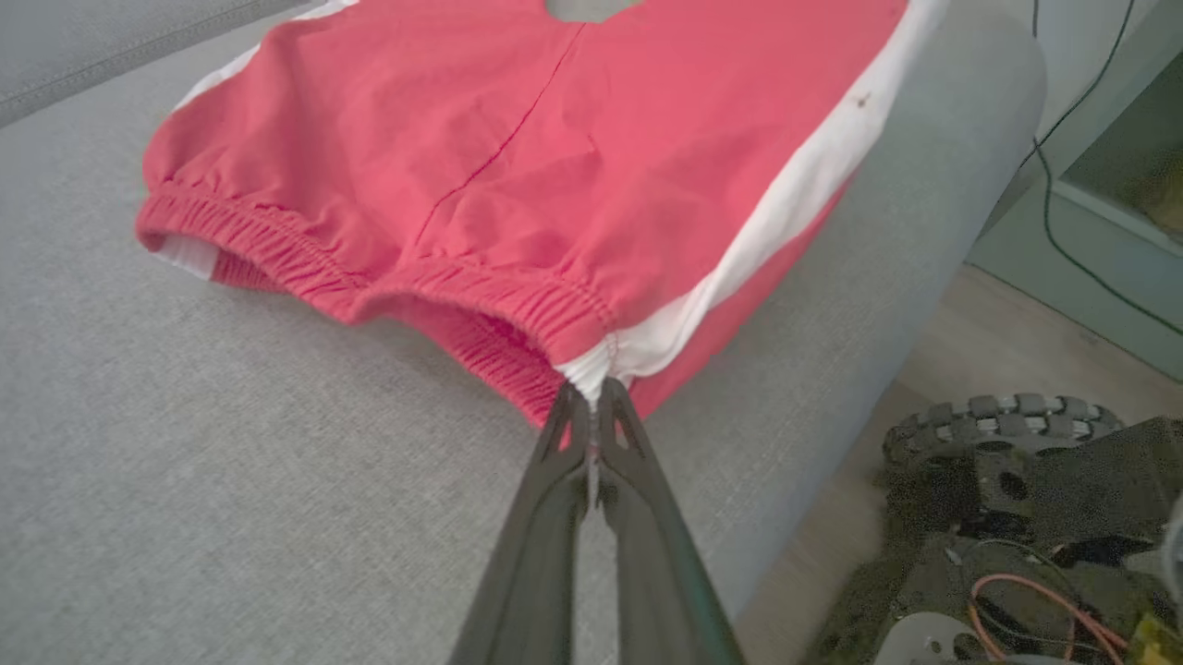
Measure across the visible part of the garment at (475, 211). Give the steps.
Real size ≈ 22.9 cm
Endpoints: (141, 211), (825, 211)
Apparent size = 825 - 141 = 684 px
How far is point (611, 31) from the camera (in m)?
0.252
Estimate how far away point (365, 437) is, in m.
0.157
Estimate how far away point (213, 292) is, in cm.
17.7
